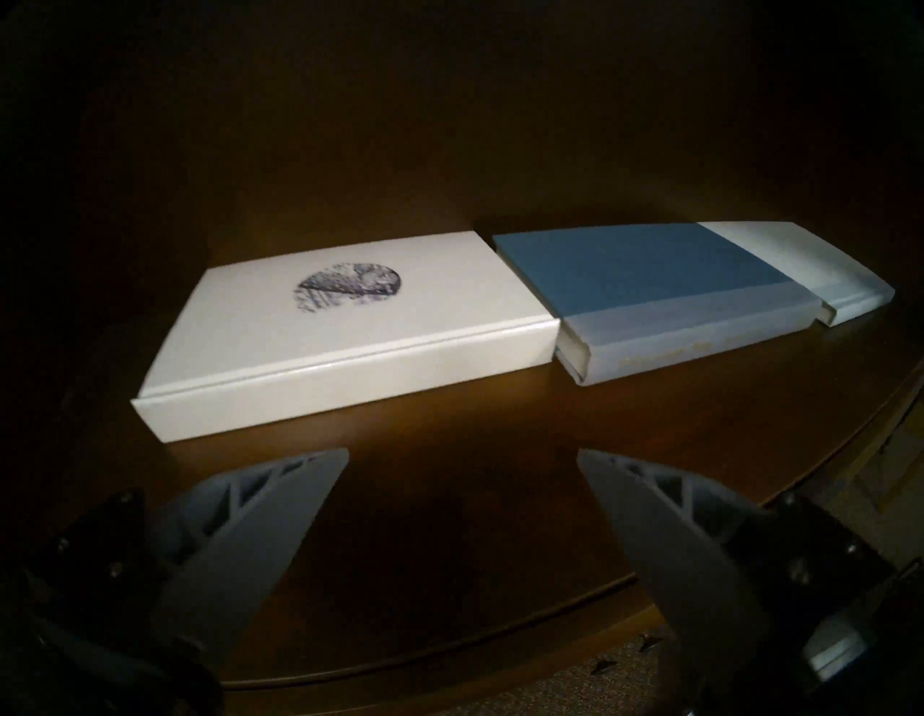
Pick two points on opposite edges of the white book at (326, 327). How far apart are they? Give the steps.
True span ≈ 23.1 cm
Edges: (153, 362), (526, 287)
Apparent span = √((526 − 153)² + (362 − 287)²) = 380 px
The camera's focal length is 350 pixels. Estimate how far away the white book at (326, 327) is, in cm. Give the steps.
Depth = focal length × true span / apparent span = 350 × 23.1 / 380 = 21.3 cm
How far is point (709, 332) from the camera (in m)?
0.208
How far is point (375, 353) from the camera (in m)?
0.181
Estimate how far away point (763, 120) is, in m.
0.317
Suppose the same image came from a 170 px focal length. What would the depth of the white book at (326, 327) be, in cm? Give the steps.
Depth = focal length × true span / apparent span = 170 × 23.1 / 380 = 10.3 cm
